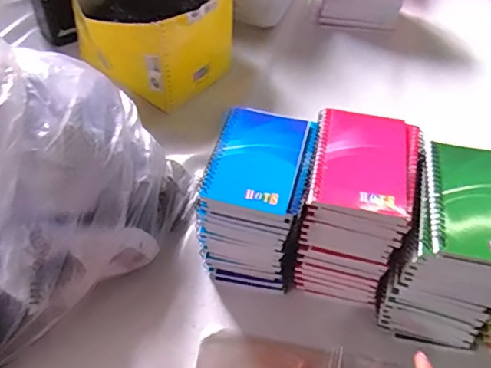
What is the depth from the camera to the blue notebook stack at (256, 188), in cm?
52.4
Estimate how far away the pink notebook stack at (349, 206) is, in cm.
51.2
